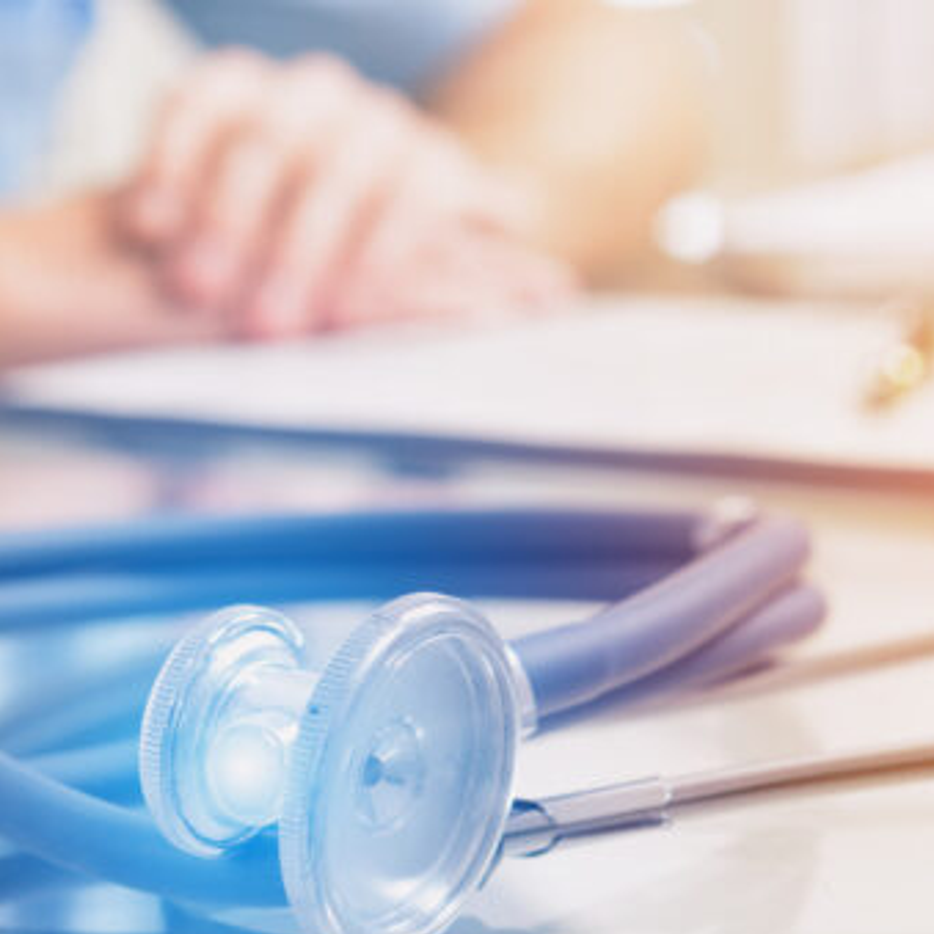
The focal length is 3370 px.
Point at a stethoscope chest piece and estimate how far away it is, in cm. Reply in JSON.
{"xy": [345, 761], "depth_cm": 39.1}
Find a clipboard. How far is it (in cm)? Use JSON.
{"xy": [753, 398], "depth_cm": 78.4}
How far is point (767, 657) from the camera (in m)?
0.53
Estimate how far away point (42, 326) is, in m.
1.04
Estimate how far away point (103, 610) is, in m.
0.58
